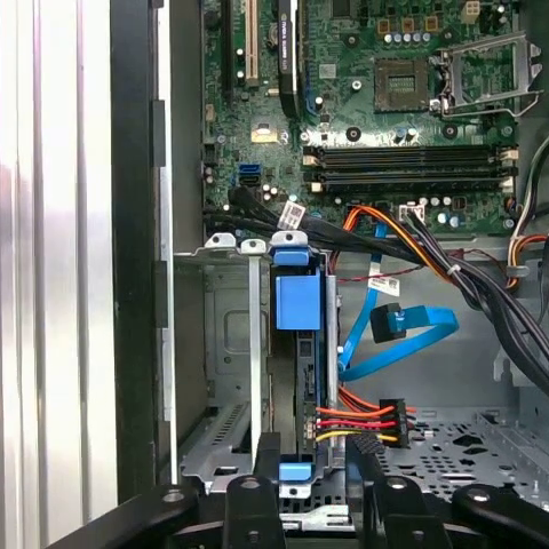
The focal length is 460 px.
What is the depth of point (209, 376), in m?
0.38
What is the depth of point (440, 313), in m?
0.20
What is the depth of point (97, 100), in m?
0.39
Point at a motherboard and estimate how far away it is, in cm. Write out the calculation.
Location: (332, 109)
Opposite edges: (204, 118), (514, 118)
Apparent size = 514 - 204 = 310 px
Actual size ≈ 24.1 cm
Depth = focal length × actual size / apparent size = 460 × 24.1 / 310 = 35.8 cm
